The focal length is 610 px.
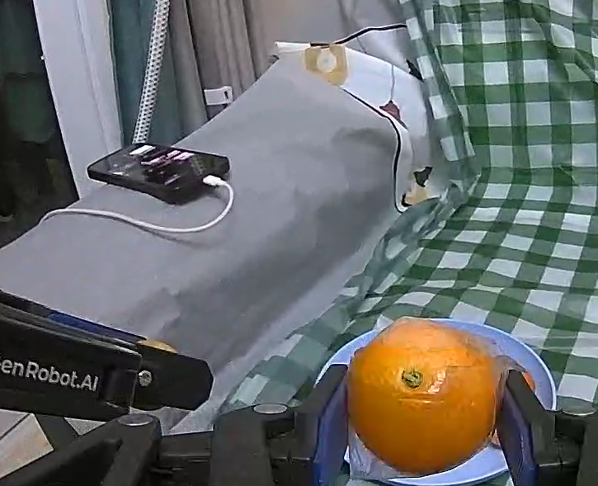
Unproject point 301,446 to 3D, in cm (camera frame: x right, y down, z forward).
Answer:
(0.0, 3.3, 9.6)

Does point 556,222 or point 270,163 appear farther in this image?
point 556,222

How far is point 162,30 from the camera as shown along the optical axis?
36.34 inches

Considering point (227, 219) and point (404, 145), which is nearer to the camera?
point (227, 219)

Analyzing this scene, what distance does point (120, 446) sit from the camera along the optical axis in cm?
8.8

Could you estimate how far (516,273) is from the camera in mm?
643

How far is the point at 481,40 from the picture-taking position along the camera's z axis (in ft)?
2.566

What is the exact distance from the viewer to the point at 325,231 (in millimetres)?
677

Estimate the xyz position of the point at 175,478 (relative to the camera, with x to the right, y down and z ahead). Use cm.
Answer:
(-2.1, 3.6, 9.1)

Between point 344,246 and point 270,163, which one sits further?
point 344,246

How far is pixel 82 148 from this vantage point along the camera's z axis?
4.177 ft

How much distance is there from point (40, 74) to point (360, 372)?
1382 millimetres

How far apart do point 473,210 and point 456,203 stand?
0.024 meters

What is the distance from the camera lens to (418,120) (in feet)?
2.636

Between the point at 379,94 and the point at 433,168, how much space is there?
133 mm

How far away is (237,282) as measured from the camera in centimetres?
56.5

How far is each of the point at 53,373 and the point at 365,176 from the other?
622 mm

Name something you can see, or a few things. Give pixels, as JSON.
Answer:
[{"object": "plate", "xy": [534, 358]}]
